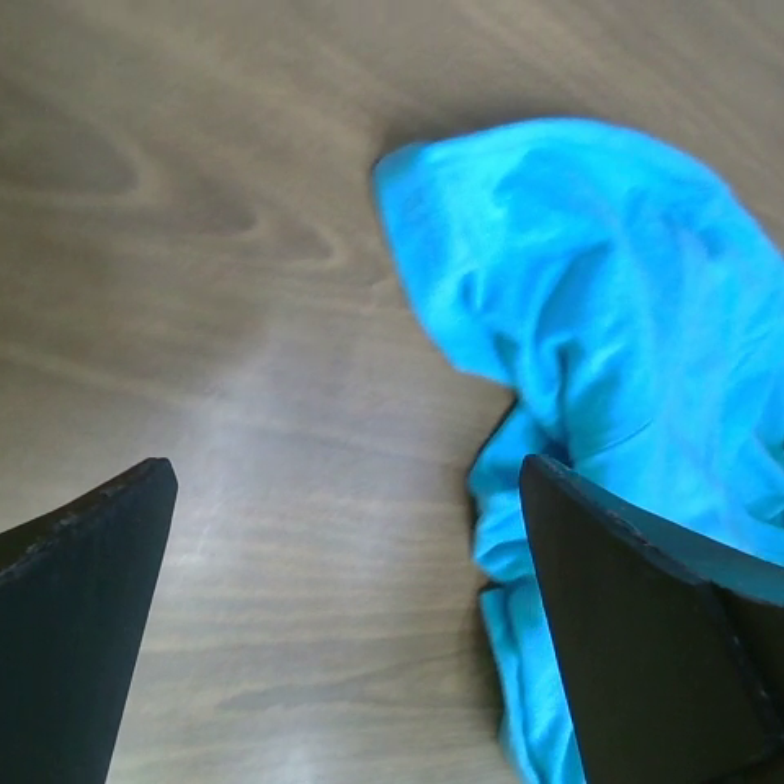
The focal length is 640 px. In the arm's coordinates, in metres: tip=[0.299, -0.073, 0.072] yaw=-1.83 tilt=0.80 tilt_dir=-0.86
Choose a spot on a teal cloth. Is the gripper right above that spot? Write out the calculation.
Teal cloth: pixel (583, 268)
Spot straight below the gripper: (241, 402)
Offset right in the image ≈ 0.123 m
Offset up in the image ≈ 0.038 m
Image right, in the arm's axes = (cos(yaw), sin(yaw)) = (cos(-1.83), sin(-1.83)) = (-0.256, -0.967)
Image up, in the arm's axes = (-sin(yaw), cos(yaw)) = (0.967, -0.256)
Move = offset right × image right + offset up × image up = 0.123 × (-0.256, -0.967) + 0.038 × (0.967, -0.256) = (0.005, -0.129) m
Goal = tip + move = (0.299, -0.073) + (0.005, -0.129) = (0.304, -0.202) m
Length of the move = √(0.005² + (-0.129)²) = 0.129 m
Lined up (within 0.02 m)? 0.129 ≥ 0.02, so no
